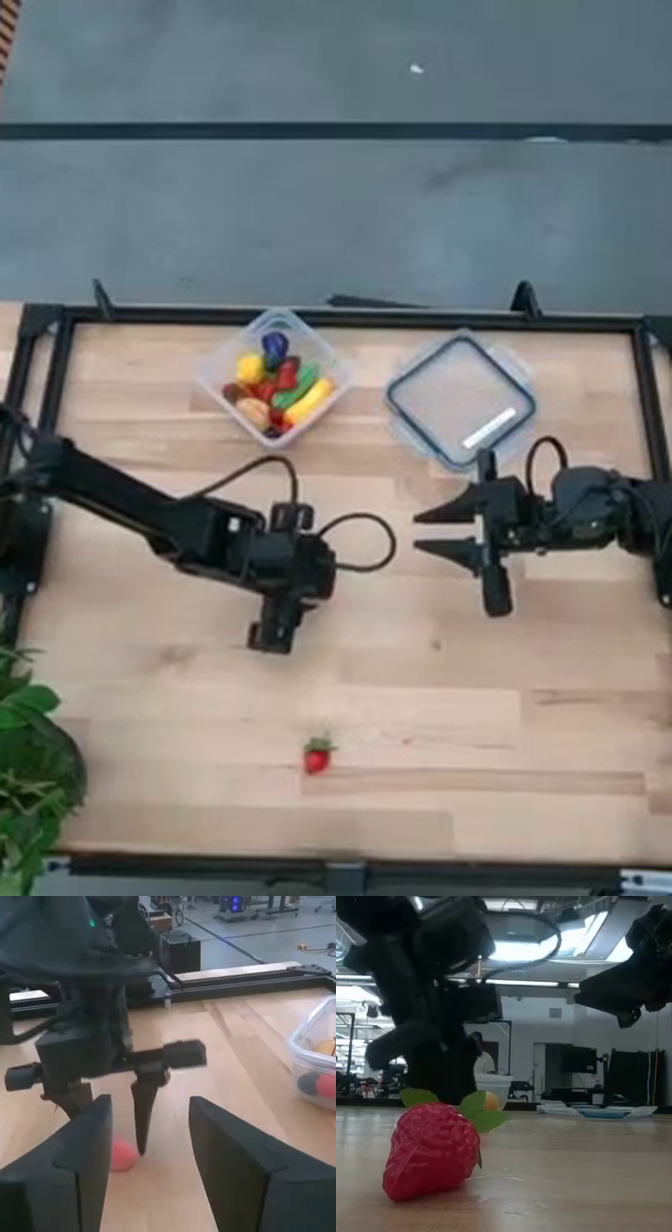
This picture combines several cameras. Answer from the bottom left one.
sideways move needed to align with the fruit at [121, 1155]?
left: 1.4cm
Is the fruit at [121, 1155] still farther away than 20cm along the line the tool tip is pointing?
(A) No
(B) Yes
(A)
